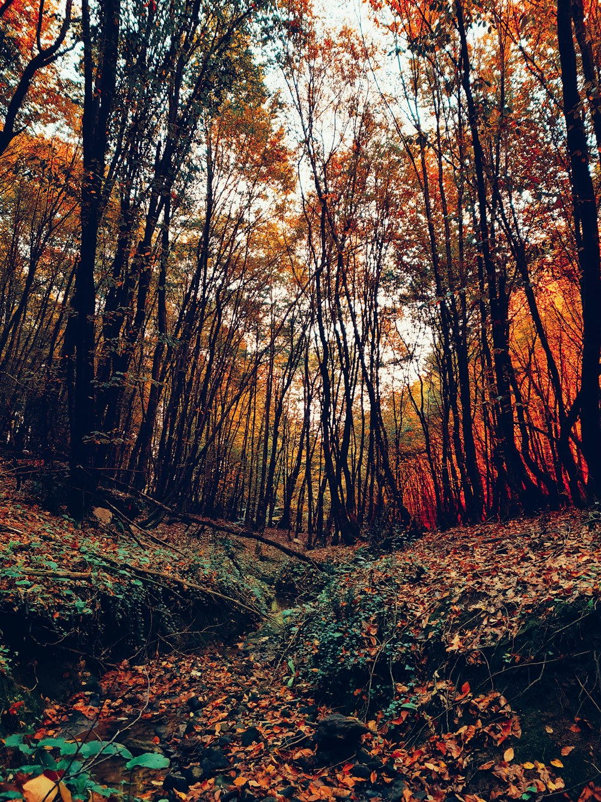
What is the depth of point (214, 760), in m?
2.99
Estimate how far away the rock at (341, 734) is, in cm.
301.8
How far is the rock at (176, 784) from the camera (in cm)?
274.0
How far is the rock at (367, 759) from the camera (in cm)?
286.8
